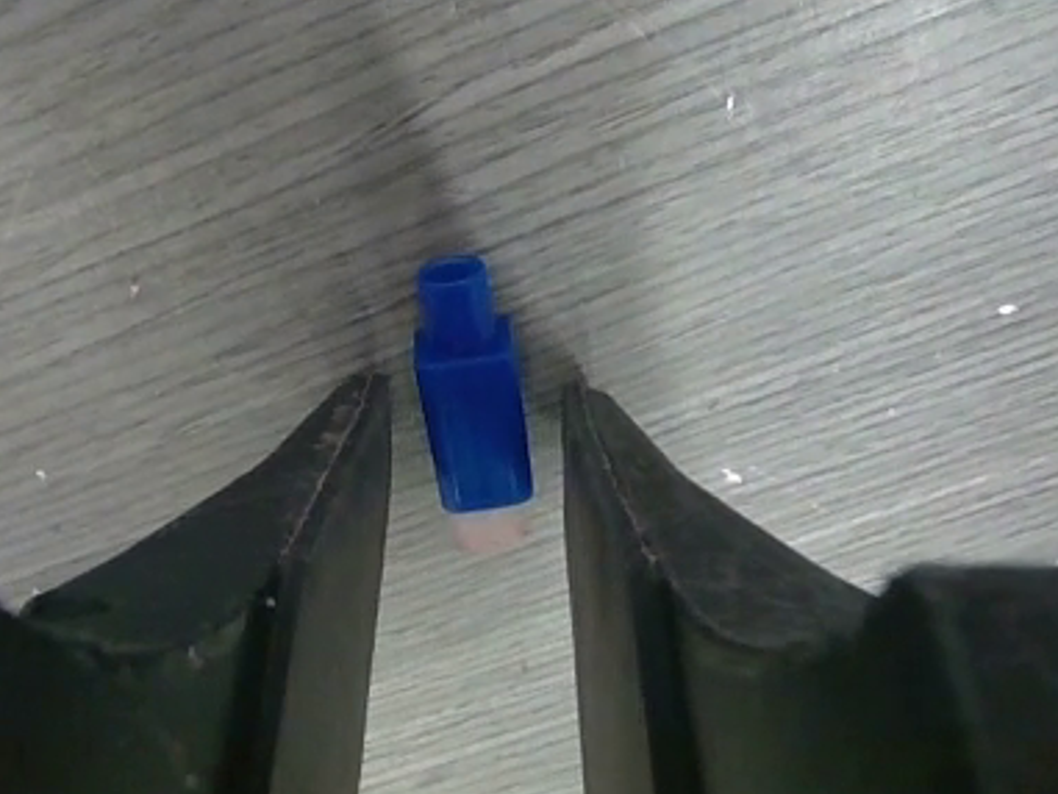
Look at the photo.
Q1. Does the blue cap stretch wider than 29 millimeters? Reply YES or NO.
A1. NO

